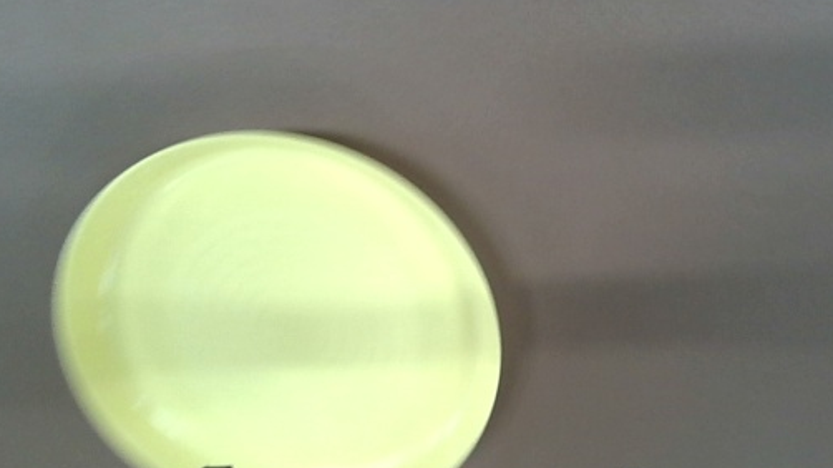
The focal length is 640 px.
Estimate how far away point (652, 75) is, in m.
0.240
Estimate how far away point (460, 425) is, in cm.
28.6
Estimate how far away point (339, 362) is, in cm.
28.6
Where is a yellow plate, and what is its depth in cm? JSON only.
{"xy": [281, 326], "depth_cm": 28.1}
